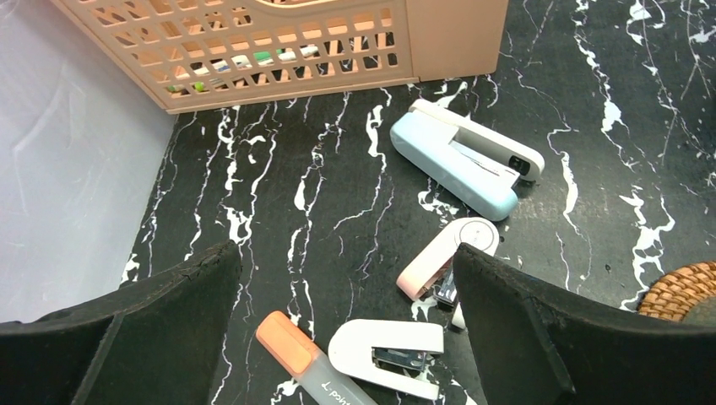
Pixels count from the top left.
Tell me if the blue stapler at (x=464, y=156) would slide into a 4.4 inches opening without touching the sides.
Yes.
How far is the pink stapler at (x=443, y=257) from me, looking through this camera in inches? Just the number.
9
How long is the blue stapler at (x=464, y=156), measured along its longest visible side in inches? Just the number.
4
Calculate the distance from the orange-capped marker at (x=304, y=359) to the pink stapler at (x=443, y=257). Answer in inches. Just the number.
4
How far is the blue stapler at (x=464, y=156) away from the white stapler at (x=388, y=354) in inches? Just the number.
5
